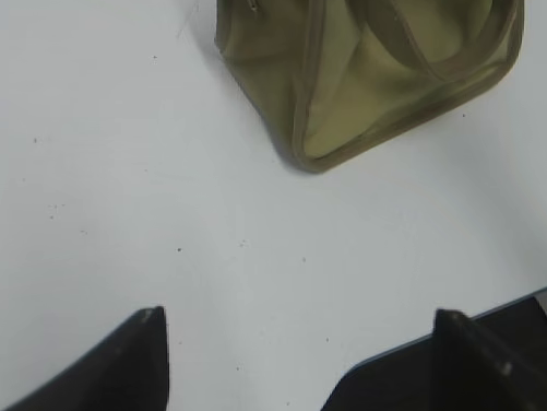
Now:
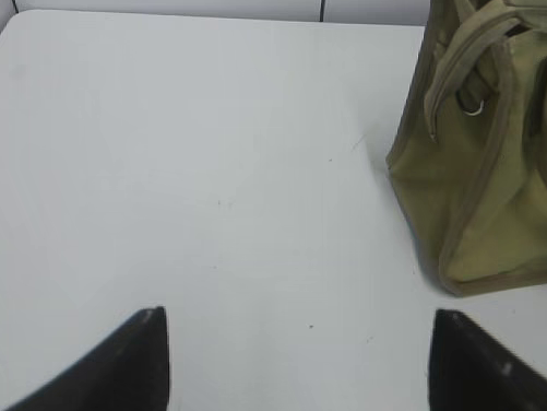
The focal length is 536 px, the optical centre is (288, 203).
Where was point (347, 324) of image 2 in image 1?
[217, 235]
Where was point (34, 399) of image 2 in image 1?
on the gripper
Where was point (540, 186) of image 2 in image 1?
[374, 40]
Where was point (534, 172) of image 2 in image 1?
[365, 27]
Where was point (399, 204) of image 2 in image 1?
[241, 90]
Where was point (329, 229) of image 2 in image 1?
[173, 137]
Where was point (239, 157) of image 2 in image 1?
[45, 78]
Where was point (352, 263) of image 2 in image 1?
[207, 169]
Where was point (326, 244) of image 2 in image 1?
[175, 155]
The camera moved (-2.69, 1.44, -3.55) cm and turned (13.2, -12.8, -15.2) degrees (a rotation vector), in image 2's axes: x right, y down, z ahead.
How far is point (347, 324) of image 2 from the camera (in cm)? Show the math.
Match in image 1: (217, 235)
Lens distortion: small
Corrected for the turn = (217, 235) rotated by (-13.2, 12.8, 15.2) degrees = (313, 357)
Shift in x = 313 - 347 = -34 px
Pixels from centre = 313 - 288 = 25 px
Depth = (focal length * move right - pixels from centre * move ahead) / shift = (536 * (-2.69) - 25 * (-3.55)) / (-34) = (-1441.84 - (-88.75)) / (-34) = -1353.09 / (-34) = 39.8 cm
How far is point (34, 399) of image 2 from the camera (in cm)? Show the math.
Match in image 1: it moves with the camera, so can't triangulate
Depth by eye ~ 8.2 cm
